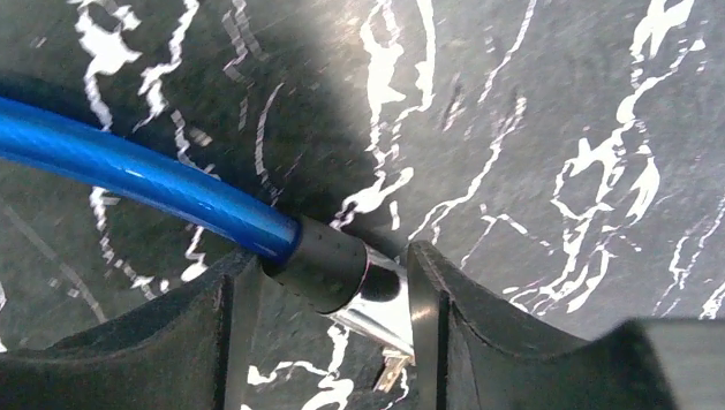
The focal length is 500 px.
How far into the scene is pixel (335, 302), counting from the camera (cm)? 14.6 cm.
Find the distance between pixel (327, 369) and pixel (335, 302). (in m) 0.065 m.
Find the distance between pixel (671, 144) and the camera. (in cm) 18.6 cm.
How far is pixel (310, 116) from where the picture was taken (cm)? 13.2 cm.
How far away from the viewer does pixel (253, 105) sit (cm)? 12.5 cm.
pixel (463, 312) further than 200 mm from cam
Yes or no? No.
